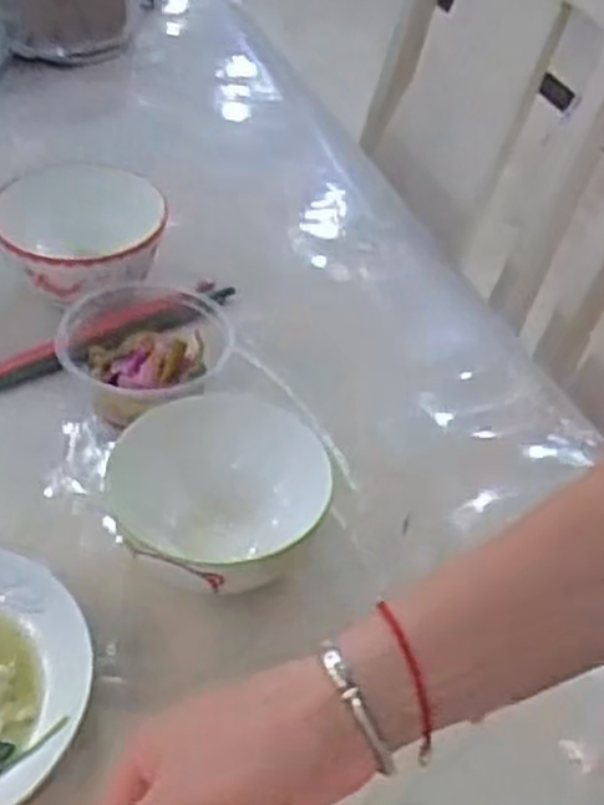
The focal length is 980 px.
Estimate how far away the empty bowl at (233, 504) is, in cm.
56.5
